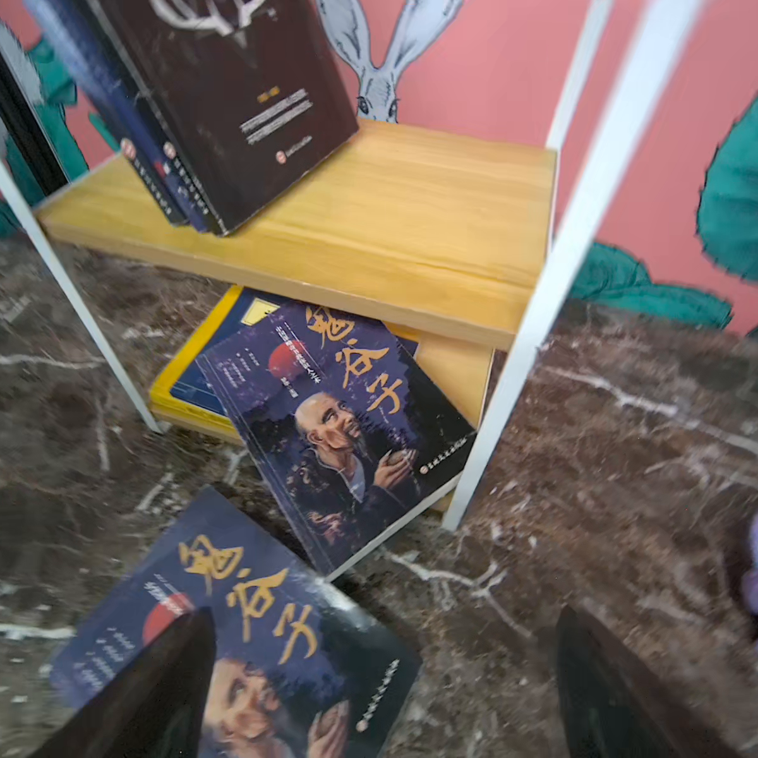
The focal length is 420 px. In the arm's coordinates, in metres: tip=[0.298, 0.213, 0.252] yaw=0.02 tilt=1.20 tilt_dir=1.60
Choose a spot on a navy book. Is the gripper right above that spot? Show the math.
Navy book: pixel (358, 440)
Where the gripper would land: (394, 740)
Gap right in the picture ≈ -0.024 m
Gap up in the picture ≈ 0.164 m
Picture right, in the arm's axes = (cos(yaw), sin(yaw)) = (cos(0.02), sin(0.02)) = (1.000, 0.020)
Picture up, in the arm's axes = (-sin(yaw), cos(yaw)) = (-0.020, 1.000)
Move = gap right × picture right + gap up × picture up = -0.024 × (1.000, 0.020) + 0.164 × (-0.020, 1.000) = (-0.027, 0.164) m
New position = tip + move = (0.298, 0.213) + (-0.027, 0.164) = (0.271, 0.377) m
Distance to move = √((-0.027)² + 0.164²) = 0.166 m
Lined up (within 0.02 m)? 0.166 ≥ 0.02, so no
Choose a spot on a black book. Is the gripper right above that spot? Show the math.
Black book: pixel (232, 64)
Where the gripper would land: (394, 740)
Gap right in the picture ≈ -0.080 m
Gap up in the picture ≈ 0.248 m
Picture right, in the arm's axes = (cos(yaw), sin(yaw)) = (cos(0.02), sin(0.02)) = (1.000, 0.020)
Picture up, in the arm's axes = (-sin(yaw), cos(yaw)) = (-0.020, 1.000)
Move = gap right × picture right + gap up × picture up = -0.080 × (1.000, 0.020) + 0.248 × (-0.020, 1.000) = (-0.085, 0.246) m
New position = tip + move = (0.298, 0.213) + (-0.085, 0.246) = (0.213, 0.459) m
Distance to move = √((-0.085)² + 0.246²) = 0.260 m
Lined up (within 0.02 m)? 0.260 ≥ 0.02, so no
